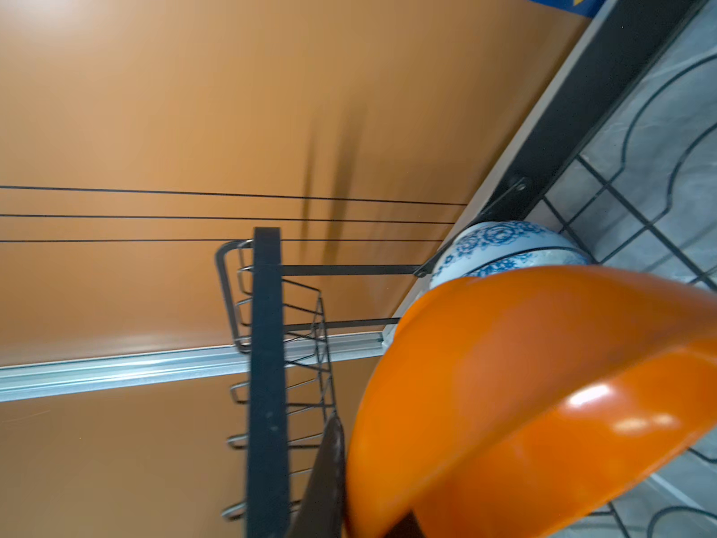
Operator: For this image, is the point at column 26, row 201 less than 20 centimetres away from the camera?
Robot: Nope.
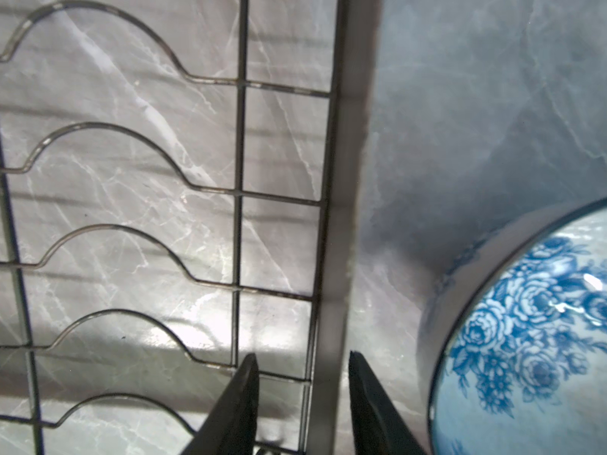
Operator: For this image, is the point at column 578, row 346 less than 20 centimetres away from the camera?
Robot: Yep.
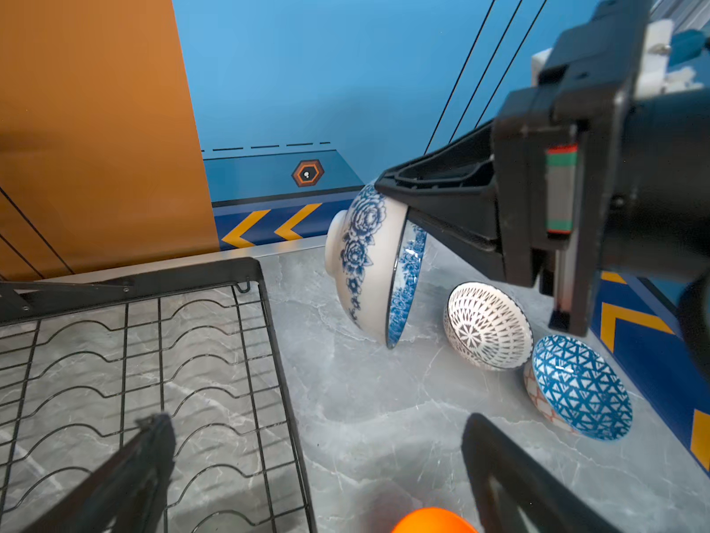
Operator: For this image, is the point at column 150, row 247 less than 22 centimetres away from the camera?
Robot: Nope.
